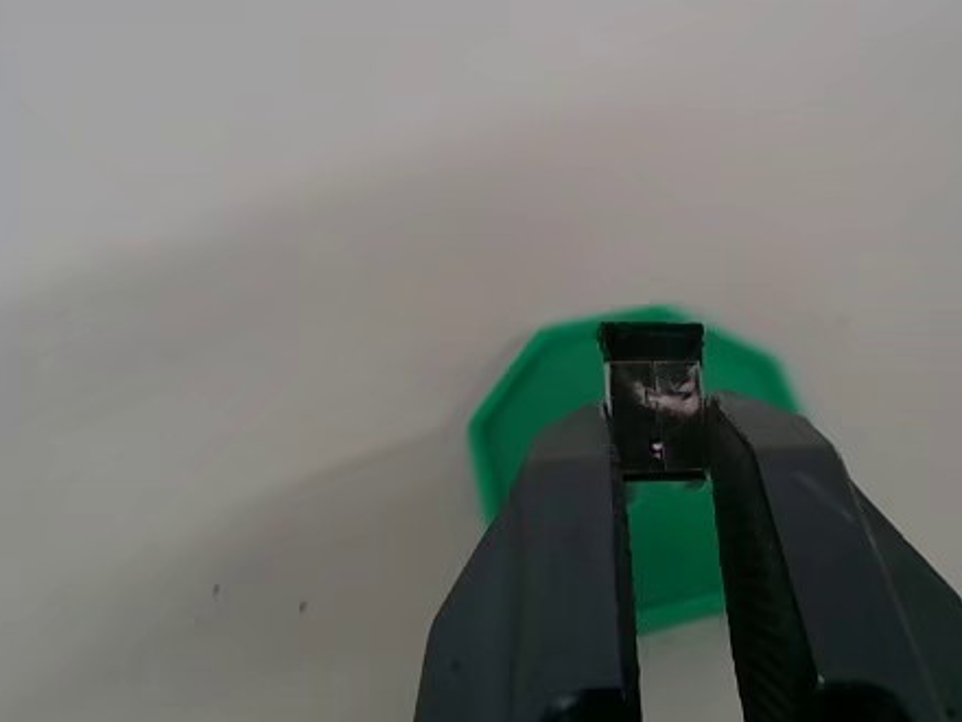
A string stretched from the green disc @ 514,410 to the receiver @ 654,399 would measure 28 mm.
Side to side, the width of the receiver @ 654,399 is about 11 mm.
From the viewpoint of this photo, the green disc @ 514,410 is 120 mm away.
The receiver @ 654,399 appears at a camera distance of 99 mm.
